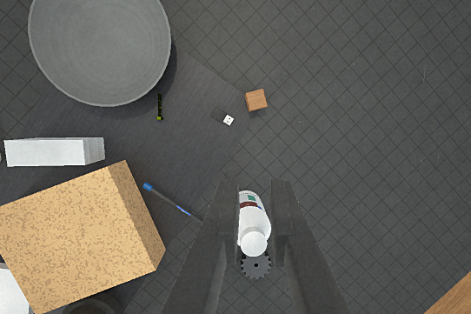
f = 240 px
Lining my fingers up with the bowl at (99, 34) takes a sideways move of 21.6 cm to the left.
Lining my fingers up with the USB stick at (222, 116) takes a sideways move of 4.6 cm to the left.
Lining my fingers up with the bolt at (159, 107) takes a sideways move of 13.7 cm to the left.
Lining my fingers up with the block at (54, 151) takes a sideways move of 25.3 cm to the left.
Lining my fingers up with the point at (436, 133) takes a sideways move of 30.4 cm to the right.
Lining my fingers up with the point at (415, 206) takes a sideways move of 28.2 cm to the right.
